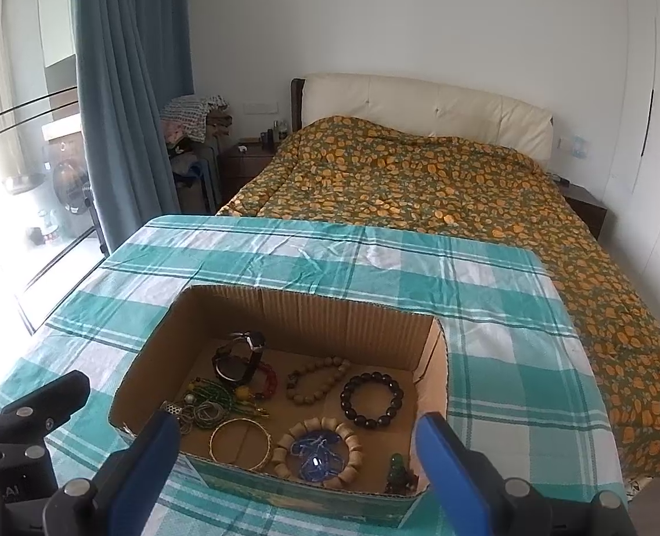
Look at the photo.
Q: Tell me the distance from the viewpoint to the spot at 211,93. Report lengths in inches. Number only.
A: 91.9
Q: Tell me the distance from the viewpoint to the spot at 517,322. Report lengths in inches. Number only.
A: 19.3
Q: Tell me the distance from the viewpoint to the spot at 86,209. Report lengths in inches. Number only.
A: 76.4
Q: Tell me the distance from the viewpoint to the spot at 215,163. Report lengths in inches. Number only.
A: 91.9
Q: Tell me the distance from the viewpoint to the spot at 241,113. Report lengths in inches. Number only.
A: 94.1
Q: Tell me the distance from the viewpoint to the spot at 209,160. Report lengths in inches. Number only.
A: 89.0
